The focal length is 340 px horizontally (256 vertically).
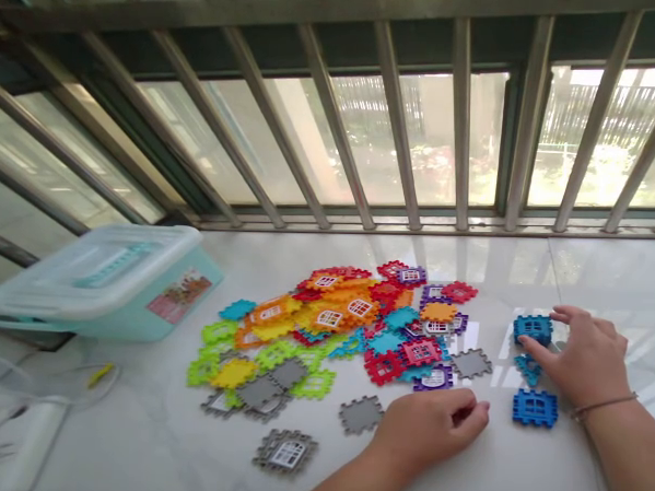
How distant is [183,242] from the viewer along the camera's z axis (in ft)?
2.123

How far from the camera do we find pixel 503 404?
0.335 metres

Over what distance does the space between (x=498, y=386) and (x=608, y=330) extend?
0.169m

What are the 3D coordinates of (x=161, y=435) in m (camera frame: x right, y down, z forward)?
(-0.204, 0.314, 0.460)

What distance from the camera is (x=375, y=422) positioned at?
37.3cm

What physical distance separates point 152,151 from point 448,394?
2.642 feet

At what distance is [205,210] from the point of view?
3.023ft

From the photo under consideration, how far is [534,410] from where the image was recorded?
1.007 ft

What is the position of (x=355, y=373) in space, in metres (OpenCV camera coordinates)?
(0.030, 0.229, 0.448)

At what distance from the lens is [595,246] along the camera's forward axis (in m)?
0.602

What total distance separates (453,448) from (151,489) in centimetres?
34.4

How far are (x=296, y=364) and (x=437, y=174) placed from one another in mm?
4192

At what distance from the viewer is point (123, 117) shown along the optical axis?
0.826 metres

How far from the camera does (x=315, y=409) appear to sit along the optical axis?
1.373 feet

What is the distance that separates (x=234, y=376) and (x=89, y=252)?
1.181ft

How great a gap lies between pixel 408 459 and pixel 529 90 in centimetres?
61.8

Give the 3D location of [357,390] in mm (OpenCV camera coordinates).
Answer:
(31, 248, 421)

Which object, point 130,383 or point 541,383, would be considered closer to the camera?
point 541,383

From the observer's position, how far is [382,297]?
0.548 metres
